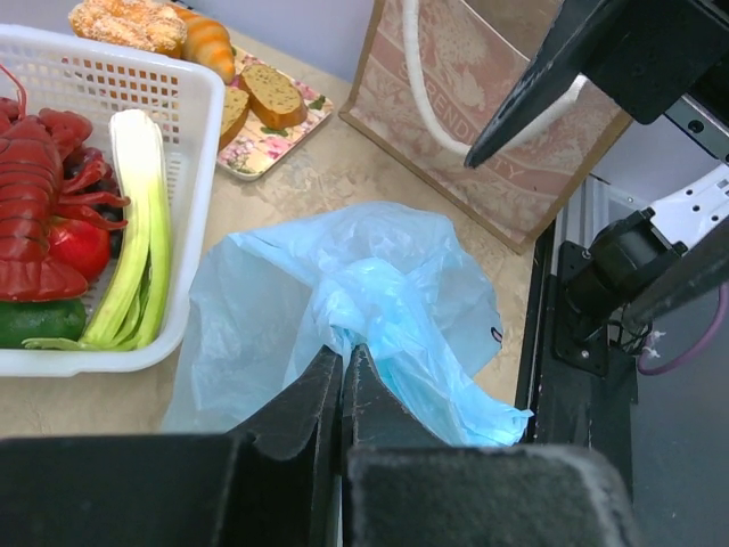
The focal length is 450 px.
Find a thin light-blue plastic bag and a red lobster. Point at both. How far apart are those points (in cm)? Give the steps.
Thin light-blue plastic bag: at (378, 274), depth: about 16.9 cm
Red lobster: at (37, 143), depth: about 35.0 cm
Offset across the image: about 29.0 cm
Depth offset = 35.0 - 16.9 = 18.1 cm
Straight-line distance = sqrt(offset across the image^2 + depth offset^2) = sqrt(29.0^2 + 18.1^2) = 34.2 cm
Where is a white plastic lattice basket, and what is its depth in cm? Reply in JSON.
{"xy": [89, 79], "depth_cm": 46.3}
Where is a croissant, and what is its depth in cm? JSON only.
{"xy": [209, 48], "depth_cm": 60.2}
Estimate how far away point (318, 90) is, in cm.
68.8
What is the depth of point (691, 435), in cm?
50.6
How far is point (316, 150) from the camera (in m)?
0.608
